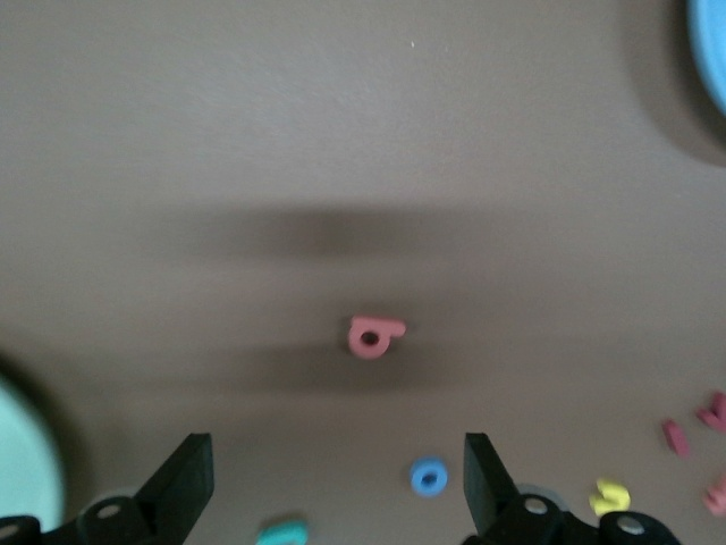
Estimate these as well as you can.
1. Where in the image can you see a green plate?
(19, 467)
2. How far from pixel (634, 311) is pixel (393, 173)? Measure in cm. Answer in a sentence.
Measured in 3D, the distance from pixel (393, 173) to pixel (634, 311) is 18.6 centimeters.
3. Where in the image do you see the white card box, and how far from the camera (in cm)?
I'd need a view that shows the white card box, and this one doesn't.
